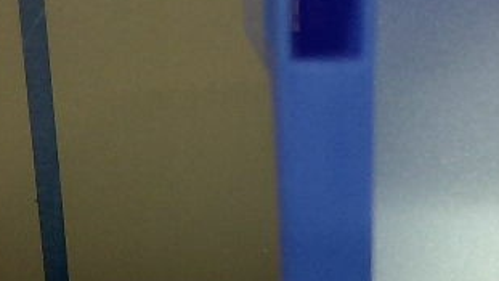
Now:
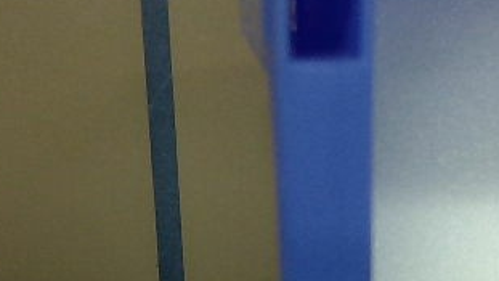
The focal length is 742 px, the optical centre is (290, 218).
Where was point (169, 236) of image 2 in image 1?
[47, 172]
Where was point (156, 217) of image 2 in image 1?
[34, 153]
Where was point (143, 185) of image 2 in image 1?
[20, 121]
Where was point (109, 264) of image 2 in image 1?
out of view
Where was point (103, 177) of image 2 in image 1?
out of view
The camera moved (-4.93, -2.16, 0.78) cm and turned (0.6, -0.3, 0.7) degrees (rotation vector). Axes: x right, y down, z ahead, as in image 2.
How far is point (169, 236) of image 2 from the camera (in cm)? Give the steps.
In image 1: (47, 172)
Lens distortion: small
Without the rotation = (47, 172) rotated by (-0.6, 0.3, -0.7) degrees = (51, 183)
Parallax in x = 51 - 169 = -118 px
Pixels from centre = 51 - 290 = -239 px
Depth = (focal length · move right - pixels from centre · move ahead) / parallax = (742 · (-4.93) - (-239) · 0.78) / (-118) = (-3658.06 - (-186.42)) / (-118) = -3471.64 / (-118) = 29.4 cm
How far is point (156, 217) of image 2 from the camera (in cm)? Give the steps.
In image 1: (34, 153)
Lens distortion: small
Without the rotation = (34, 153) rotated by (-0.6, 0.3, -0.7) degrees = (38, 164)
Parallax in x = 38 - 156 = -118 px
Pixels from centre = 38 - 290 = -252 px
Depth = (focal length · move right - pixels from centre · move ahead) / parallax = (742 · (-4.93) - (-252) · 0.78) / (-118) = (-3658.06 - (-196.56)) / (-118) = -3461.5 / (-118) = 29.3 cm
